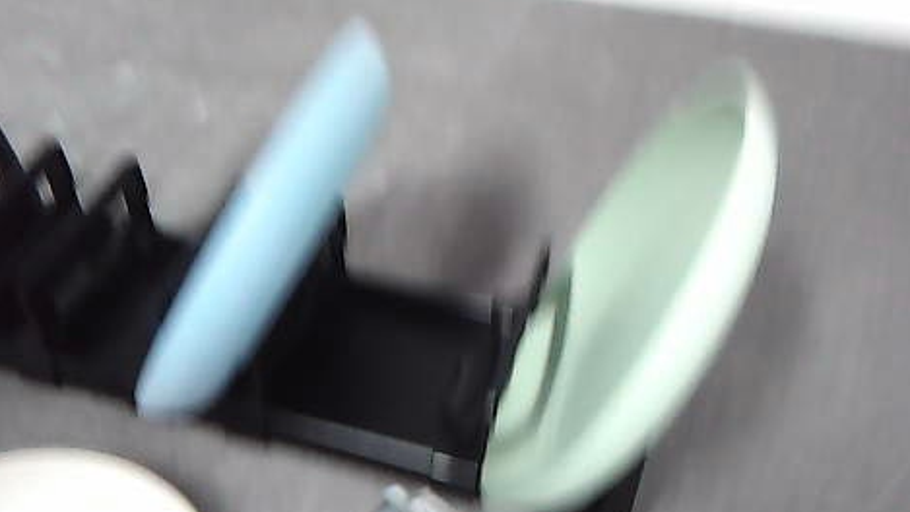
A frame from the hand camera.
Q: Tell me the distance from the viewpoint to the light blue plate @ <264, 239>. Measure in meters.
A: 0.310 m
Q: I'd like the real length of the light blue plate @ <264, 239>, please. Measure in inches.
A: 7.0 in
